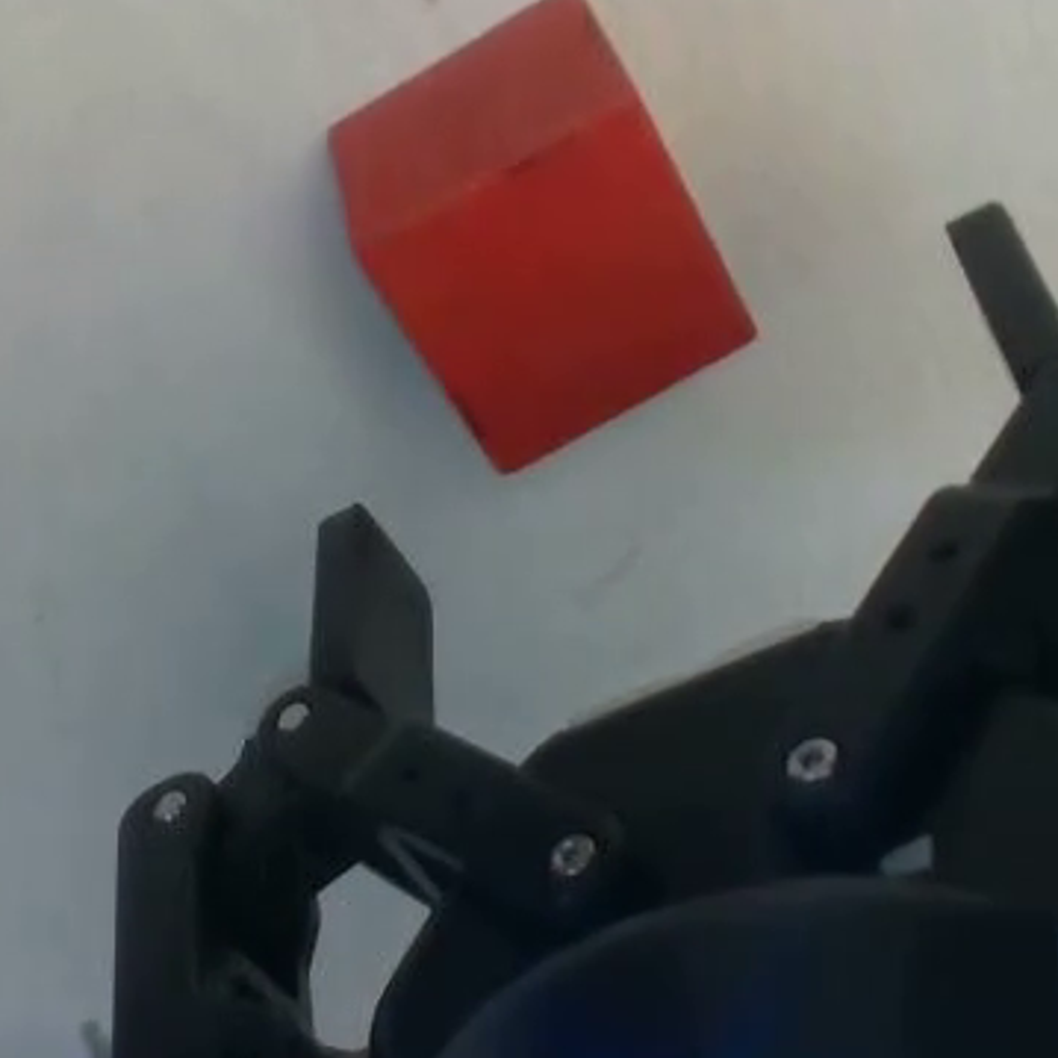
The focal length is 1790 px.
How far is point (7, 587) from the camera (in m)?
0.358
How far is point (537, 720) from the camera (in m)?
0.398
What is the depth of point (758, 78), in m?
0.316
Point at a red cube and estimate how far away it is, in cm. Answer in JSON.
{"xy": [540, 225], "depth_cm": 27.0}
